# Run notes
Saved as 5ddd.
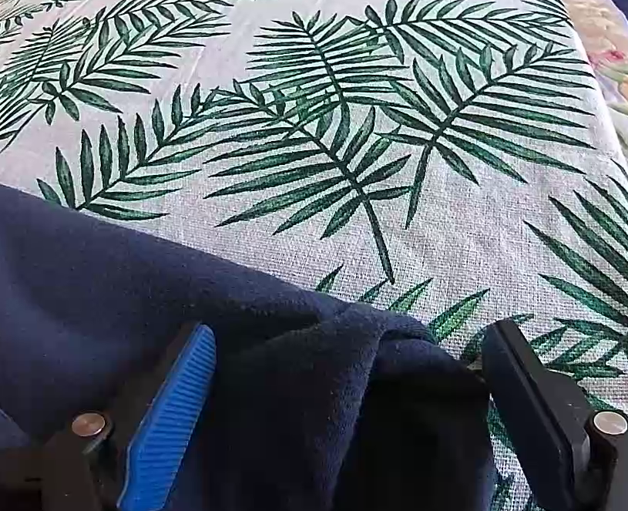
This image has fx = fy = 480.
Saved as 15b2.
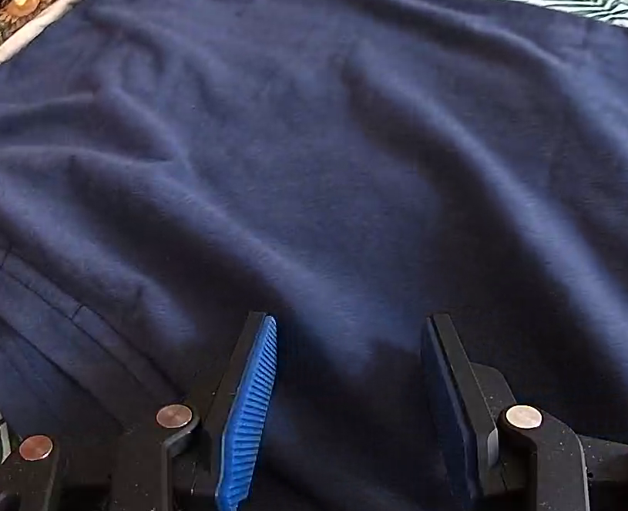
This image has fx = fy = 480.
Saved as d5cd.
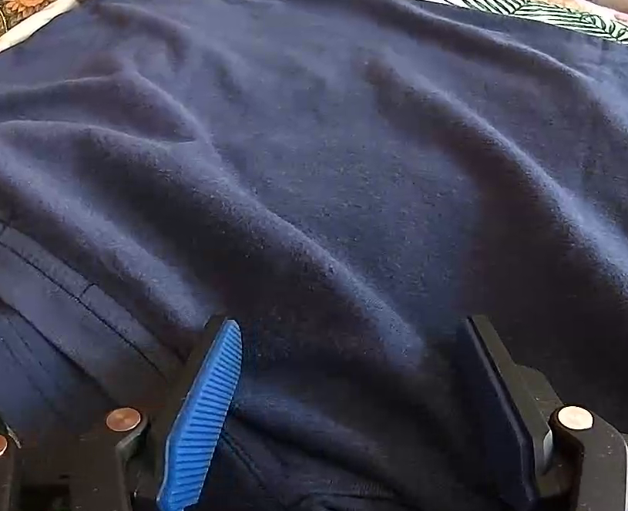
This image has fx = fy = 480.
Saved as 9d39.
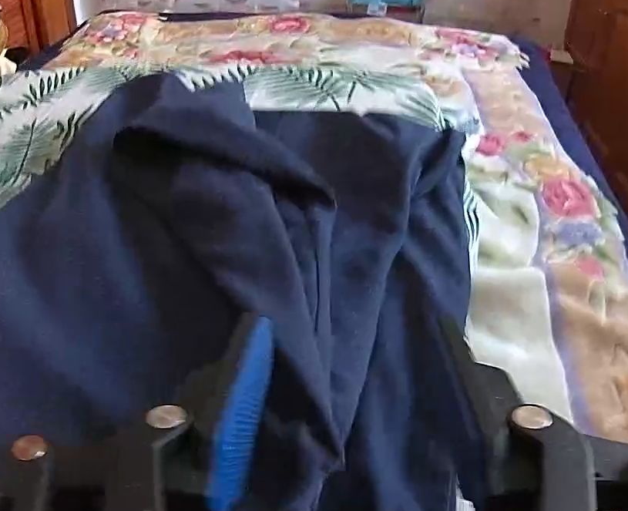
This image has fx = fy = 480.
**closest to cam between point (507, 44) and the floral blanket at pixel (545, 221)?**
The floral blanket at pixel (545, 221)

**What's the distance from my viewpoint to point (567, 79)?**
Roughly 1.727 m

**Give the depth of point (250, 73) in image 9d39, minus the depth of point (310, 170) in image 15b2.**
0.252 m

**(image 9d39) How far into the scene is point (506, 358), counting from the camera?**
Roughly 0.491 m

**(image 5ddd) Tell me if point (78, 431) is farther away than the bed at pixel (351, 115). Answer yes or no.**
No

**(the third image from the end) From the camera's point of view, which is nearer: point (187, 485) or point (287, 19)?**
Point (187, 485)

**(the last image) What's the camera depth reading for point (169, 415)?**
Roughly 0.080 m

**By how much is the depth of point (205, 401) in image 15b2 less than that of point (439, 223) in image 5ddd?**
0.084 m

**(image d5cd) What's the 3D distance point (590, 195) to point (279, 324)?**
Roughly 0.121 m

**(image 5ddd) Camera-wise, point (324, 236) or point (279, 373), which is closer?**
Point (279, 373)

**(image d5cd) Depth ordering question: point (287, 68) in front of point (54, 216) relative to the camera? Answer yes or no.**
No

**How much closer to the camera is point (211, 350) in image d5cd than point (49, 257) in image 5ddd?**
0.040 m

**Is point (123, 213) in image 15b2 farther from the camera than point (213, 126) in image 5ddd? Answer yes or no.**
No

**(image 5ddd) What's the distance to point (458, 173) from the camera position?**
Roughly 0.186 m

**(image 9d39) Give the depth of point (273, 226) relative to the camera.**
Roughly 0.244 m

